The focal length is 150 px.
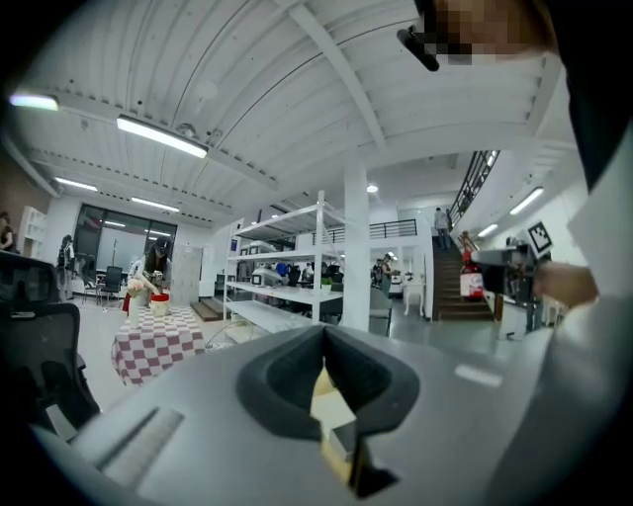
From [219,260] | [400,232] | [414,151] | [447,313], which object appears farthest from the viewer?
[400,232]

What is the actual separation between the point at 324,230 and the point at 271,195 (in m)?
1.954

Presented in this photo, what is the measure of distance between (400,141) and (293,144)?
1374 millimetres

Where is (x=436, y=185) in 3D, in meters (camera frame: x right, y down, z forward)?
(5.164, -2.968, 5.231)

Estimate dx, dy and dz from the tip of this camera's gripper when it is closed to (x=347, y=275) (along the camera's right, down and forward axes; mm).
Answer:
(298, 189, 1457)

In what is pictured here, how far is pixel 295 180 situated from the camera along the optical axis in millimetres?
2384

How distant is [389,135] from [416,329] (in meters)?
2.995

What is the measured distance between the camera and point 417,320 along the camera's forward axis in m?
2.579

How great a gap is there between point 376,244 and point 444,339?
5609mm

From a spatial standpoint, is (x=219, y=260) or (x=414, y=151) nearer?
(x=414, y=151)

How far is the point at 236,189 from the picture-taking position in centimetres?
278.4

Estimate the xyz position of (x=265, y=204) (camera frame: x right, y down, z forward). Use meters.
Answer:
(-1.128, -1.029, 2.969)

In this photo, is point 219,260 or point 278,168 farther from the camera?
point 219,260

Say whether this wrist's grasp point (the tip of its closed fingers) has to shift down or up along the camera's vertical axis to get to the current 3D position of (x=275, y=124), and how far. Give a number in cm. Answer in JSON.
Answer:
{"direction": "up", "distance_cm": 157.0}

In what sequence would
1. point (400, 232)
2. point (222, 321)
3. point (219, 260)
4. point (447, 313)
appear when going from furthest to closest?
point (400, 232) > point (219, 260) > point (222, 321) > point (447, 313)

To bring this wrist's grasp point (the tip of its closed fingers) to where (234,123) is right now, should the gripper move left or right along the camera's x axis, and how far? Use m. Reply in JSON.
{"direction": "left", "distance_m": 1.007}

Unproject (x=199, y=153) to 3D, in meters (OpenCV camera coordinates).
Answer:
(-1.407, -1.168, 1.280)

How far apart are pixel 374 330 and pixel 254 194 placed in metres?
3.594

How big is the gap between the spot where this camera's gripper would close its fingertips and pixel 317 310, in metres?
1.172

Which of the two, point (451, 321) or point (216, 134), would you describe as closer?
point (216, 134)

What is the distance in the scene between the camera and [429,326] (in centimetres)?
217.9

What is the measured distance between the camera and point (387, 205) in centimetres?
725.1

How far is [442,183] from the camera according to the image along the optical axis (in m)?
5.066

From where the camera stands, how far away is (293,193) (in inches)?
101.81

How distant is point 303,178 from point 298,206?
5.367 meters

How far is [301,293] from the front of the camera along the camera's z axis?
157.4cm

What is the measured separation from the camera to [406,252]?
6.364 m
